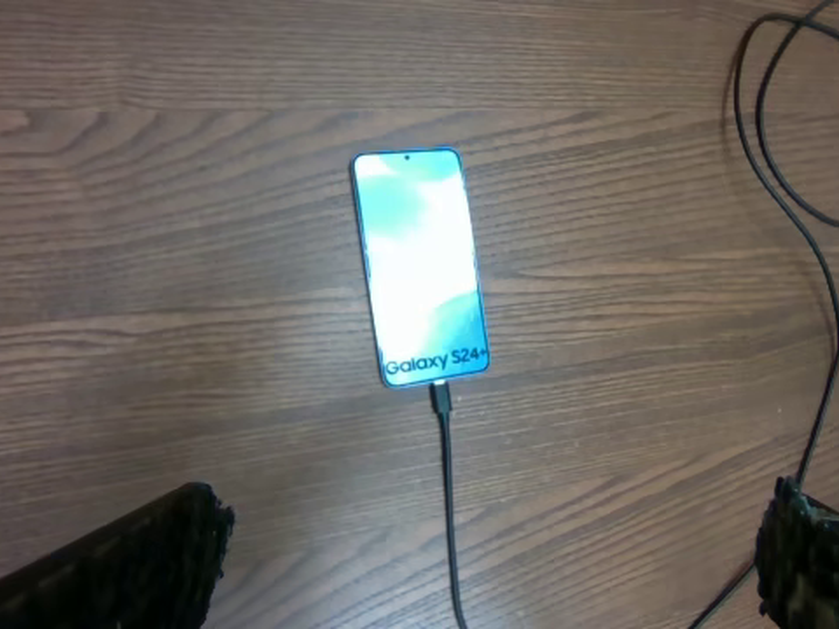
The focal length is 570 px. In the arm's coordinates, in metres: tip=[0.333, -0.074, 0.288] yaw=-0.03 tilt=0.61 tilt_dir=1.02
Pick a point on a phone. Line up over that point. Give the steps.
Phone: at (411, 189)
Where the gripper would land: (347, 393)
Gap right in the picture ≈ 0.037 m
Gap up in the picture ≈ 0.137 m
Picture right, in the arm's axes = (cos(yaw), sin(yaw)) = (cos(-0.03), sin(-0.03)) = (1.000, -0.030)
Picture up, in the arm's axes = (-sin(yaw), cos(yaw)) = (0.030, 1.000)
Move = gap right × picture right + gap up × picture up = 0.037 × (1.000, -0.030) + 0.137 × (0.030, 1.000) = (0.041, 0.136) m
New position = tip + move = (0.333, -0.074) + (0.041, 0.136) = (0.374, 0.062) m
Distance to move = √(0.041² + 0.136²) = 0.142 m
Lined up before the move (within 0.02 m)? 0.142 ≥ 0.02, so no
